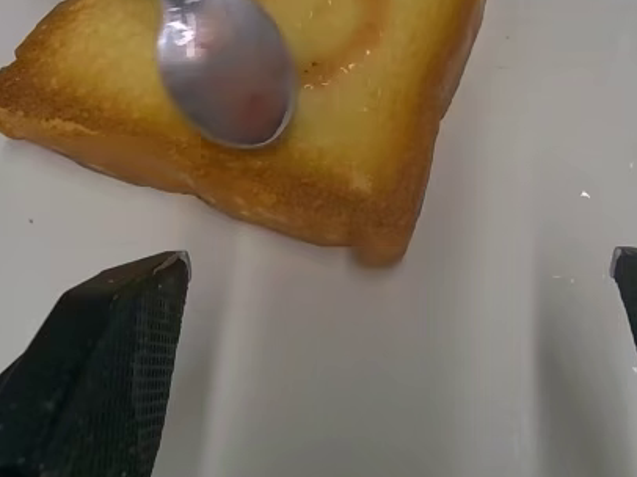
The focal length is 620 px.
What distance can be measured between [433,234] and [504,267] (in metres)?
0.018

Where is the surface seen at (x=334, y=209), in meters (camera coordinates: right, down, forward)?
(0.004, -0.006, 0.134)

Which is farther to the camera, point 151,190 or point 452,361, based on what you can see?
point 151,190

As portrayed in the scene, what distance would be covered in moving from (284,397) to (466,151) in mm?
73

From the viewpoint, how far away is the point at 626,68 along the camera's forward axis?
0.153 metres

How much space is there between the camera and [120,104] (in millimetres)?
147

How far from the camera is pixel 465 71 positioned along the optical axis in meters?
0.160

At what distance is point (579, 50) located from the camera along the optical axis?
0.515 feet

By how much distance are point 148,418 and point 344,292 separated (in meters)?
0.066

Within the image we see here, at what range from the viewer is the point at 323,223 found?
136 millimetres

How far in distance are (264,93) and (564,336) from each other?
0.082m

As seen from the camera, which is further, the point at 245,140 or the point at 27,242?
the point at 27,242

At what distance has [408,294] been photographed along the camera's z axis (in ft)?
0.461

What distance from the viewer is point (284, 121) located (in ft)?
0.449

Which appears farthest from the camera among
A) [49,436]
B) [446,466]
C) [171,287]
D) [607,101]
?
[607,101]

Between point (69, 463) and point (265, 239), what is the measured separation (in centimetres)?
9.1

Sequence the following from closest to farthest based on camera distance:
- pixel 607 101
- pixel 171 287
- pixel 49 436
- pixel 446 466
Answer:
pixel 49 436
pixel 171 287
pixel 446 466
pixel 607 101

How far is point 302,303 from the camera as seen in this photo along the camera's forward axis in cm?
14.4

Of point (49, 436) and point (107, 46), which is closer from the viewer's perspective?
point (49, 436)

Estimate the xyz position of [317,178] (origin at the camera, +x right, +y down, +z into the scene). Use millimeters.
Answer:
(0, -13, 135)

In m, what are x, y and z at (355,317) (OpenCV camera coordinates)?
(0.008, 0.018, 0.141)

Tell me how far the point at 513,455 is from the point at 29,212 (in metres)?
0.132

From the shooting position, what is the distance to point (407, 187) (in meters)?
0.134
